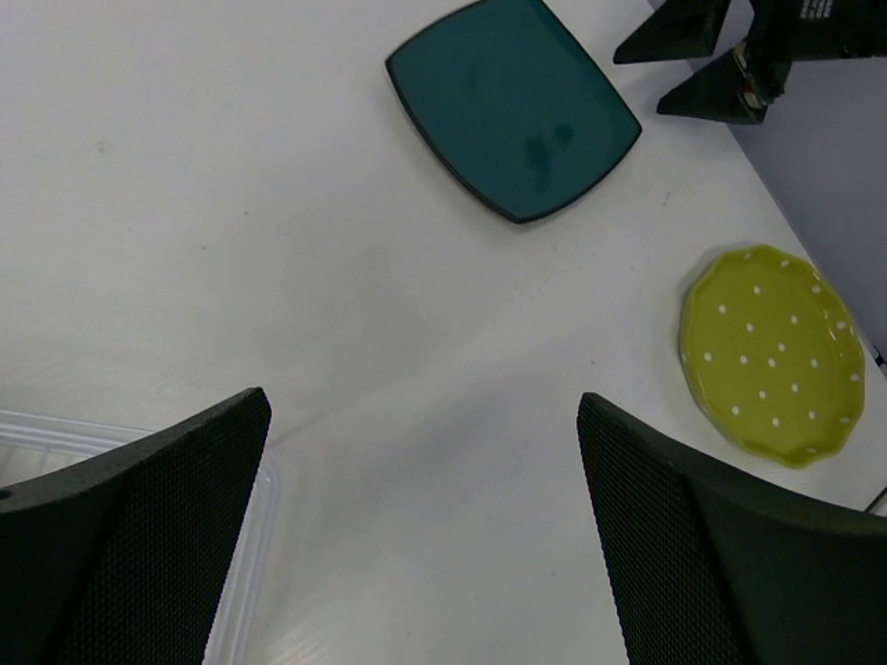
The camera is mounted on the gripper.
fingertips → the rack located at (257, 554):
244 millimeters
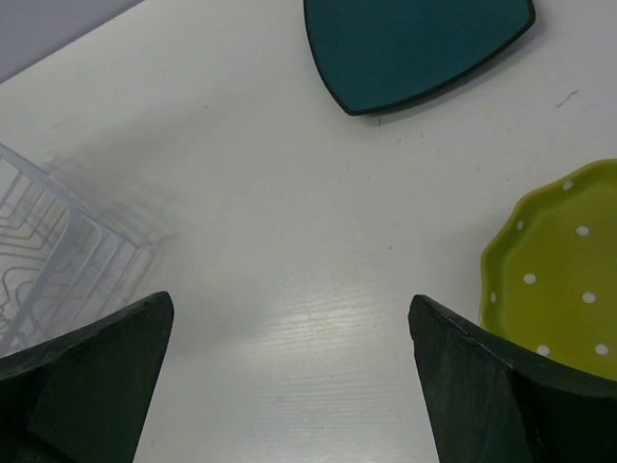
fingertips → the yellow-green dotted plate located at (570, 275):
240 millimeters
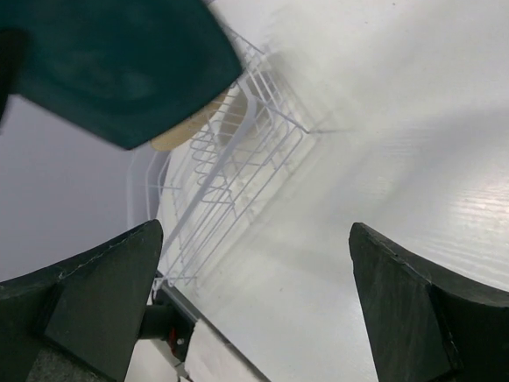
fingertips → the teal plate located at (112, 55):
210 millimeters
